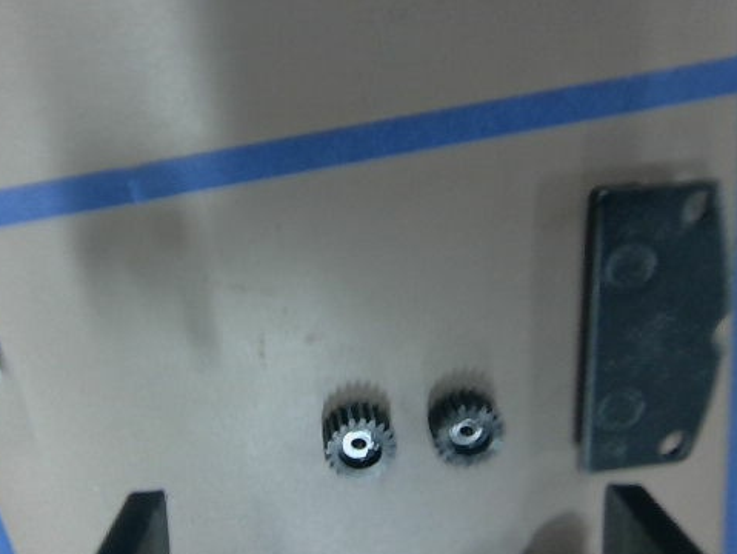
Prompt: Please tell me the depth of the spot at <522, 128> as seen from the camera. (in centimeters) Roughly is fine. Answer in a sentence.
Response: It's 19 cm away.

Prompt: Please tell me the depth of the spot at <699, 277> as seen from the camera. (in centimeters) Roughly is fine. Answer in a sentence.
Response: It's 21 cm away.

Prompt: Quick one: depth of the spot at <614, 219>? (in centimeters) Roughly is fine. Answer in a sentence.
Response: The spot at <614, 219> sits about 20 cm away.

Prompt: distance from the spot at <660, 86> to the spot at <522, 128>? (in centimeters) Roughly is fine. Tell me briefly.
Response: Approximately 4 cm.

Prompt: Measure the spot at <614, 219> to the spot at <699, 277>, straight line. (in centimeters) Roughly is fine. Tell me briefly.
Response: Around 3 cm, point to point.

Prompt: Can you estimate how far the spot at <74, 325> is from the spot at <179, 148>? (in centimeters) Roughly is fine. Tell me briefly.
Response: ~6 cm

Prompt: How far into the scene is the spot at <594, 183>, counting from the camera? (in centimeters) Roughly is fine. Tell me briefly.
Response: About 20 cm from the camera.

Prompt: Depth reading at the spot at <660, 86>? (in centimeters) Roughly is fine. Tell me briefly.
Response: About 19 cm.

